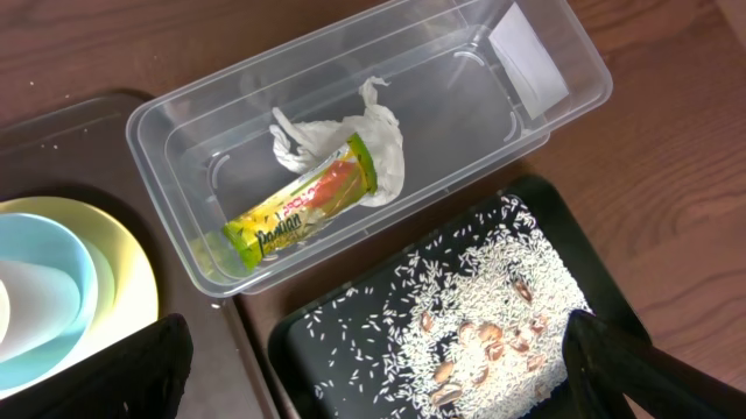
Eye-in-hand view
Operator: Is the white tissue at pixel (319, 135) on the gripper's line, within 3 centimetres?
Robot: No
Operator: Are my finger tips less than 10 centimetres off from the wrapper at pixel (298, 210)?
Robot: No
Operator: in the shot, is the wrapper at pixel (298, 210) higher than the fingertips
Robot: Yes
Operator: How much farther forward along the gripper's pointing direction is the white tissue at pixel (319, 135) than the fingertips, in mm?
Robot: Roughly 244 millimetres
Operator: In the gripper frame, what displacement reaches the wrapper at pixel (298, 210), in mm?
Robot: 59 millimetres to the left, then 58 millimetres down, then 206 millimetres forward
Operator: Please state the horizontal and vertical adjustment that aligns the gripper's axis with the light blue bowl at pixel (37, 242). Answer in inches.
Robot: 9.3 inches to the left, then 2.4 inches down
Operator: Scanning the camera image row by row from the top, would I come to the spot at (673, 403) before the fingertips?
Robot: No
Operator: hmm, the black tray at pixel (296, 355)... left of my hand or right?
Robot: Left
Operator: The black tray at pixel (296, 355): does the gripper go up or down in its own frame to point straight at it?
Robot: Down
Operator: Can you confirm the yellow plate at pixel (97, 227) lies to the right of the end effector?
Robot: No
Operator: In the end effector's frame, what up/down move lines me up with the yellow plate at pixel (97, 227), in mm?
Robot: 66 millimetres down
